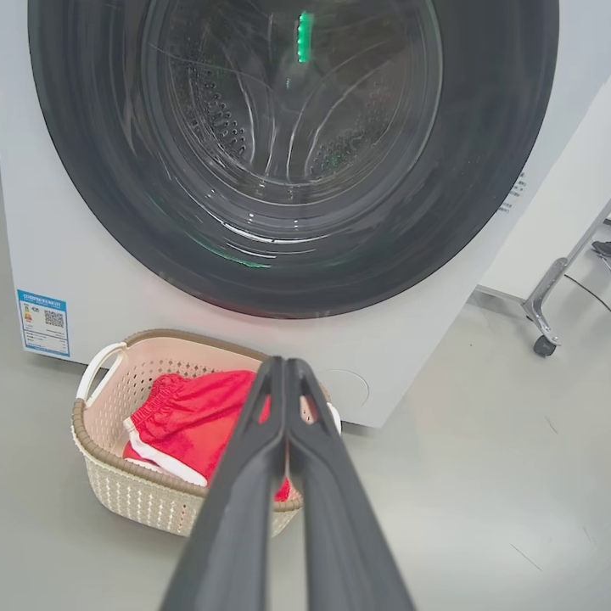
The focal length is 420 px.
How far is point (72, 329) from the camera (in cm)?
55.2
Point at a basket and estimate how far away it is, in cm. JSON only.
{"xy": [144, 495], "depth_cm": 40.5}
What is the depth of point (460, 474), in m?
0.655
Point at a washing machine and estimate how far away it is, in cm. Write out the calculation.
Pixel: (265, 149)
Edges: (6, 213), (495, 213)
Span in the image = 495 - 6 = 489 px
Real span ≈ 52.6 cm
Depth = focal length * real span / span in the image = 420 * 52.6 / 489 = 45.2 cm
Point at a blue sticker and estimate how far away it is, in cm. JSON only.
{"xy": [42, 311], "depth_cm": 54.0}
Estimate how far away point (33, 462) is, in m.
0.486
